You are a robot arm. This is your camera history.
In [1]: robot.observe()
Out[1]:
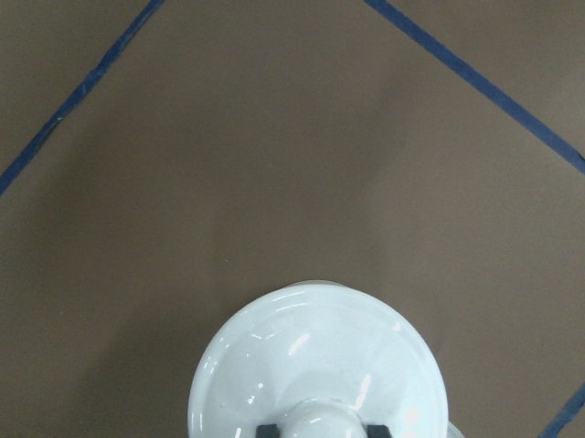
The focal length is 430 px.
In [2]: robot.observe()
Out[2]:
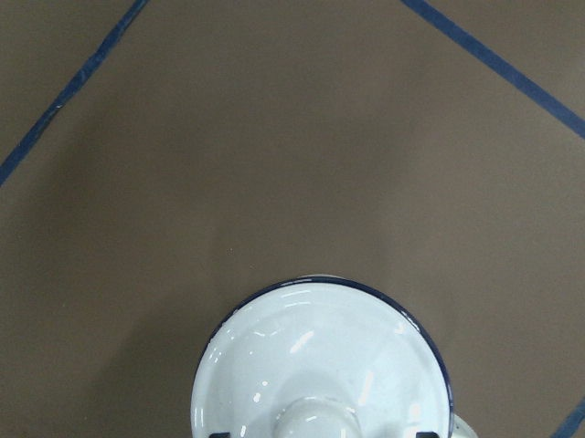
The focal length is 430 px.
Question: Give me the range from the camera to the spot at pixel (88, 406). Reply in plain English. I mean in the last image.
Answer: The estimated depth of the spot at pixel (88, 406) from the camera is 0.282 meters.

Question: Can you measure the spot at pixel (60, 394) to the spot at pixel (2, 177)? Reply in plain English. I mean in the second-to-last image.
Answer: distance from the spot at pixel (60, 394) to the spot at pixel (2, 177) is roughly 0.158 meters

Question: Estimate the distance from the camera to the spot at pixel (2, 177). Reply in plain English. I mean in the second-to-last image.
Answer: The distance between the lens and the spot at pixel (2, 177) is 0.300 meters.

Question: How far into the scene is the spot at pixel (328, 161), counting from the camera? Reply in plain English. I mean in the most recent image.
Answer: From where the picture was taken, the spot at pixel (328, 161) is about 0.280 meters away.

